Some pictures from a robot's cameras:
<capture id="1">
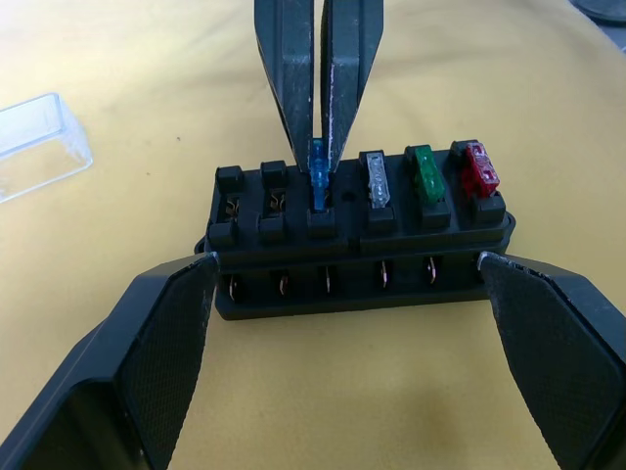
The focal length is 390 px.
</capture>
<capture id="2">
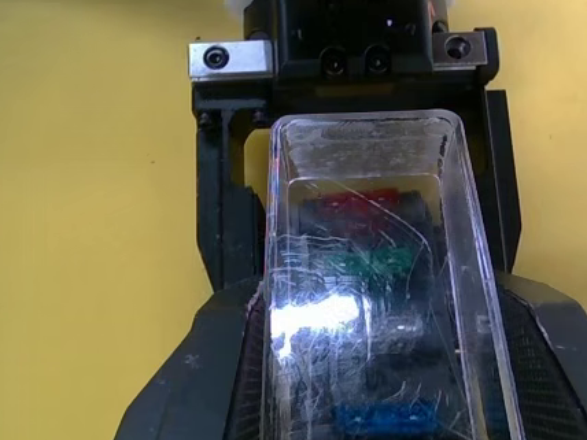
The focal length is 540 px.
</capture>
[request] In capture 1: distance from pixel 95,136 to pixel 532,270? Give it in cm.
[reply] 21.0
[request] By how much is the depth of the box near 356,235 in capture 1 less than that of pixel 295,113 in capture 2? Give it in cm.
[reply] 2.6
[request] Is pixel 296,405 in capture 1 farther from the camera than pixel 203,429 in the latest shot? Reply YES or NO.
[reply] YES
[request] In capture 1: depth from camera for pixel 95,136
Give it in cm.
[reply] 20.1
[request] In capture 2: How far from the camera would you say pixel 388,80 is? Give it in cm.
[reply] 12.7
